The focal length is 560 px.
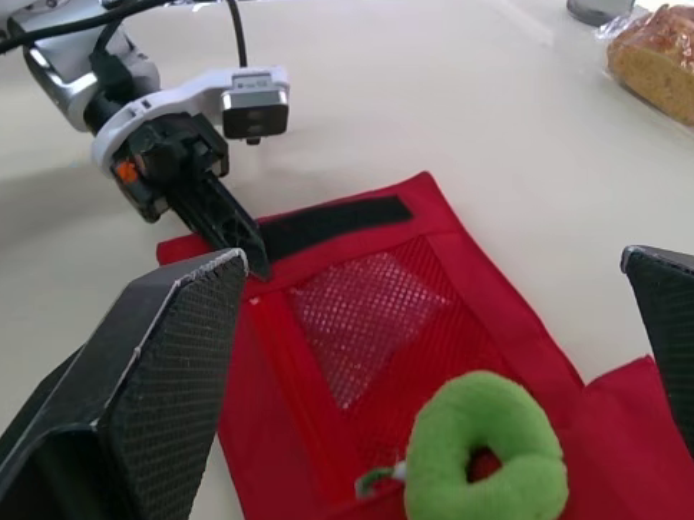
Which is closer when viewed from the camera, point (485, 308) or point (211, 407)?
point (211, 407)

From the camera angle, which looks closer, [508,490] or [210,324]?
[210,324]

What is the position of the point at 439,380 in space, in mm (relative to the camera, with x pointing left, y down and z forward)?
(-47, 60, 284)

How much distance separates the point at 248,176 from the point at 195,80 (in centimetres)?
8.0

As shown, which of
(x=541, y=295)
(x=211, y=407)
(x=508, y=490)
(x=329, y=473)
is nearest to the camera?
(x=211, y=407)

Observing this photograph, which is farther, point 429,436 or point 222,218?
point 222,218

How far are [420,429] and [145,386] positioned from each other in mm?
171

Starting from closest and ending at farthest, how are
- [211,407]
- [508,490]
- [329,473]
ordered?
[211,407]
[508,490]
[329,473]

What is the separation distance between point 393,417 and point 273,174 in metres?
0.207

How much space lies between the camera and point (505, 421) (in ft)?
0.694

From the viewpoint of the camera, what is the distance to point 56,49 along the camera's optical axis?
1.085 feet

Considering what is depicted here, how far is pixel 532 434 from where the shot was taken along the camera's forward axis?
205 millimetres

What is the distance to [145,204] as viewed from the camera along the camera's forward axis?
0.326 m

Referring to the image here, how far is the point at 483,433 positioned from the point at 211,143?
0.218 metres

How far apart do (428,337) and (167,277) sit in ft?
0.772

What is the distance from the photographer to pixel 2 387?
11.24 inches

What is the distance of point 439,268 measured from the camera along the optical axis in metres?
0.342

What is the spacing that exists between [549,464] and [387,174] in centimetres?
26.2

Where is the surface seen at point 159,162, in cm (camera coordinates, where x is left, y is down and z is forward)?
(10.4, -5.5, 31.4)

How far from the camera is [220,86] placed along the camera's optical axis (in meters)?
0.339

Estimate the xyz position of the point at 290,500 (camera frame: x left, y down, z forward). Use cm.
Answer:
(2.4, 10.4, 24.6)

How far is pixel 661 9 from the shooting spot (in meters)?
0.508

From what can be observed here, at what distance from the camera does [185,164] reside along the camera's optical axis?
32.4 cm
